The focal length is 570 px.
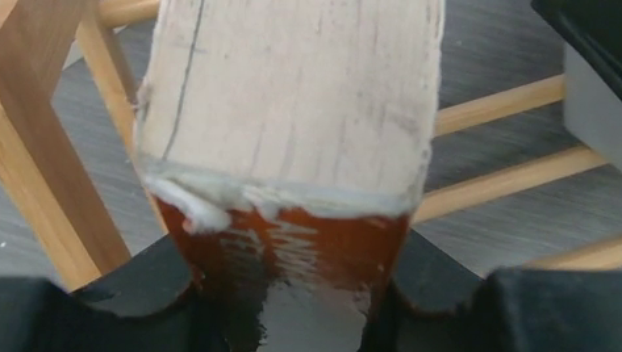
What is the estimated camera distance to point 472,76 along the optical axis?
15.29 inches

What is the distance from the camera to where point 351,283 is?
2.87 inches

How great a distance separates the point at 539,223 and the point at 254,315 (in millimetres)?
331

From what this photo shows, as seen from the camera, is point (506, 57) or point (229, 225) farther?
point (506, 57)

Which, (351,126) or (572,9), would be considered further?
(572,9)

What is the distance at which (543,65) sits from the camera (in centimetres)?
39.0

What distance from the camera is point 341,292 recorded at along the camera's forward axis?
7.6 centimetres

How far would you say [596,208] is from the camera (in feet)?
1.246

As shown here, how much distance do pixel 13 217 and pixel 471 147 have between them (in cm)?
30.6

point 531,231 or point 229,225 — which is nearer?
point 229,225

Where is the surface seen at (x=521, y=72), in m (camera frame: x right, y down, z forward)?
(0.146, -0.072, 0.389)

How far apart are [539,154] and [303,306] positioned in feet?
1.118

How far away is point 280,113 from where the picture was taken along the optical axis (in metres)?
0.055

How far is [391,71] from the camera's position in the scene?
5.6 centimetres

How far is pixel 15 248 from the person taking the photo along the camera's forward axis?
36.9 cm

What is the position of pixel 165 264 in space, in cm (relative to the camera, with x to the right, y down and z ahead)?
(-2.3, 1.4, 9.1)

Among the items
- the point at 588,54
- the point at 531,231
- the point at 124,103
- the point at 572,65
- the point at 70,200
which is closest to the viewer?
the point at 588,54

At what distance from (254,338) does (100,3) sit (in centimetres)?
20.8

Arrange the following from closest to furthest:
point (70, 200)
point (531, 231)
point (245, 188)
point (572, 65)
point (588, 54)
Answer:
point (245, 188)
point (588, 54)
point (70, 200)
point (572, 65)
point (531, 231)

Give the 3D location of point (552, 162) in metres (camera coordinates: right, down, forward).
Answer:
(0.144, -0.009, 0.338)

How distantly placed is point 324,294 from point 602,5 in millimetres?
112

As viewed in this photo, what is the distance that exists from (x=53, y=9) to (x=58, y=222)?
3.07 inches

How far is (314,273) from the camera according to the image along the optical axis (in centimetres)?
7.1
